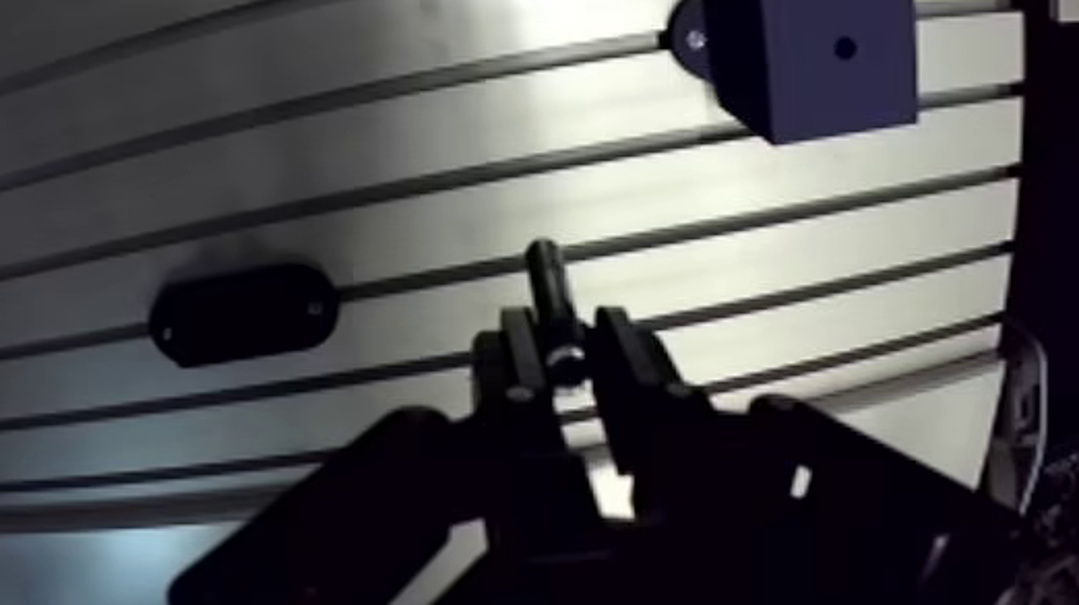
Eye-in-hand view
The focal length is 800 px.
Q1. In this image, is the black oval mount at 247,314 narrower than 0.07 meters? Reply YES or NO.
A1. YES.

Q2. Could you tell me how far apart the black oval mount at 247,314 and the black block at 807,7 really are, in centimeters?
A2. Approx. 29.6 centimeters.

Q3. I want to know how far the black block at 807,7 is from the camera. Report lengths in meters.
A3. Approx. 0.276 meters.

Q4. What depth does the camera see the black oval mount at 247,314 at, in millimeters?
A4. Approx. 393 millimeters.

